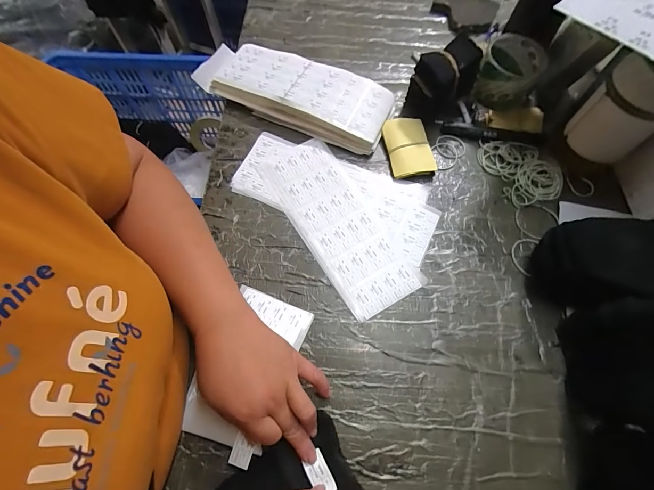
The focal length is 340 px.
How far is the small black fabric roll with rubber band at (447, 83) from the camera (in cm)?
47.7
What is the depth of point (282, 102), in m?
0.492
